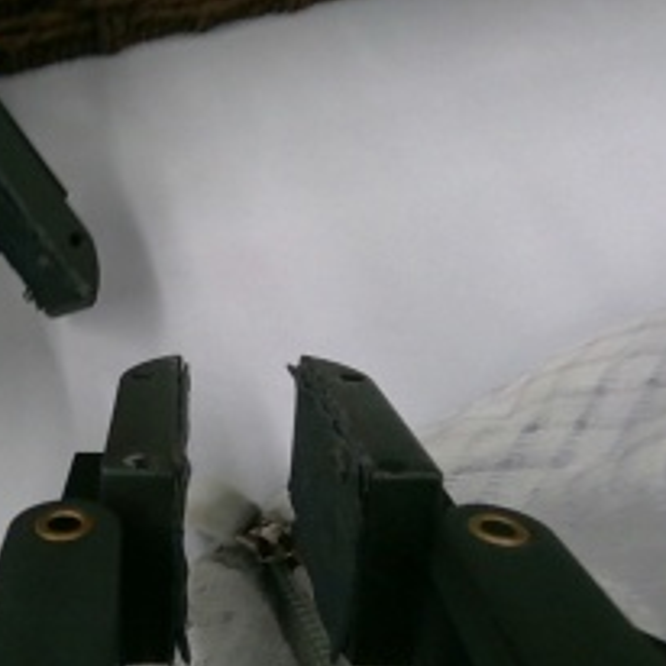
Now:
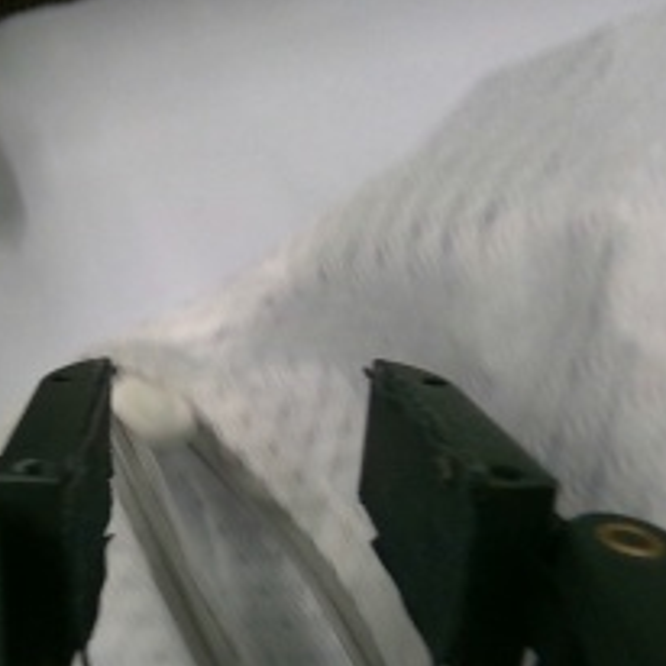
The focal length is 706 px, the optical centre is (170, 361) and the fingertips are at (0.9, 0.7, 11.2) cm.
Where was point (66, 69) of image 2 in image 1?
[200, 112]
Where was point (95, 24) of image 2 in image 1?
[235, 61]
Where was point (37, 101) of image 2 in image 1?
[168, 155]
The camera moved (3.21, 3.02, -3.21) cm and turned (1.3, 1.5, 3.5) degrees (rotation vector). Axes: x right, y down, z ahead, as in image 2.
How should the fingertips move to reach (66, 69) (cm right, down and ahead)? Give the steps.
Same point in image 1: (200, 112)
Lens distortion: small
With the camera's turn undone = (200, 112) rotated by (-1.3, -1.5, -3.5) degrees = (167, 129)
Parallax in x = 167 - 66 = 101 px
Pixels from centre = 167 - 170 = -3 px
Depth = (focal length × move right - pixels from centre × move ahead) / parallax = (706 × 3.21 - (-3) × (-3.21)) / 101 = (2266.26 - 9.63) / 101 = 2256.63 / 101 = 22.3 cm
Right of the camera = (x - centre x) × depth / focal length = (66 - 170) × 22.3 / 706 = -3.3 cm
Down from the camera = (y - centre y) × depth / focal length = (69 - 361) × 22.3 / 706 = -9.2 cm
Offset = (right, down, depth) - fingertips = (-3.3, -9.2, 22.3) - (0.9, 0.7, 11.2) = (-4.2, -9.9, 11.1) cm
Between the fingers? no
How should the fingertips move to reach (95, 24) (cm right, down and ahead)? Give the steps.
Same point in image 1: (235, 61)
Lens distortion: small
With the camera's turn undone = (235, 61) rotated by (-1.3, -1.5, -3.5) degrees = (198, 77)
Parallax in x = 198 - 95 = 103 px
Pixels from centre = 198 - 170 = 28 px
Depth = (focal length × move right - pixels from centre × move ahead) / parallax = (706 × 3.21 - 28 × (-3.21)) / 103 = (2266.26 - (-89.88)) / 103 = 2356.14 / 103 = 22.9 cm
Right of the camera = (x - centre x) × depth / focal length = (95 - 170) × 22.9 / 706 = -2.4 cm
Down from the camera = (y - centre y) × depth / focal length = (24 - 361) × 22.9 / 706 = -10.9 cm
Offset = (right, down, depth) - fingertips = (-2.4, -10.9, 22.9) - (0.9, 0.7, 11.2) = (-3.3, -11.6, 11.7) cm
Between the fingers? no
